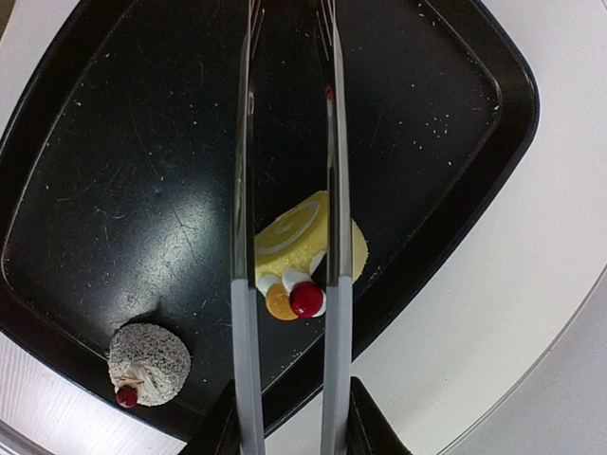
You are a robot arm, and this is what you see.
Imagine arms parked at each side of the frame. Which arm, right or left, would need to stretch less to reach the grey crumbed cake?
Options: right | left
left

If this image were mirrored left-to-right, would the yellow roll then be to the left or right of the grey crumbed cake?
Options: right | left
left

If the black tray at [142, 190] were nudged toward the picture's centre line, which way would it travel, right or left?
Options: right | left
right

If the image were flipped top to bottom before planning, on which side, right or left, would the black tray at [142, 190] appear?
Options: left | right
left

